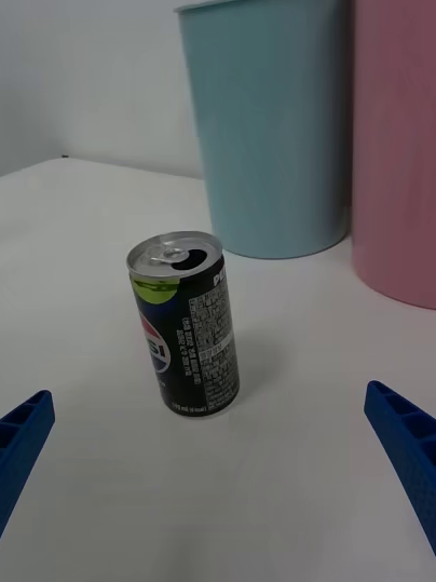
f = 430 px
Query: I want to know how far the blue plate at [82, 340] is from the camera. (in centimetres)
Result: The camera can't see the blue plate from here.
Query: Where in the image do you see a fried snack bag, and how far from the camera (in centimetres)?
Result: I don't see any fried snack bag in this image.
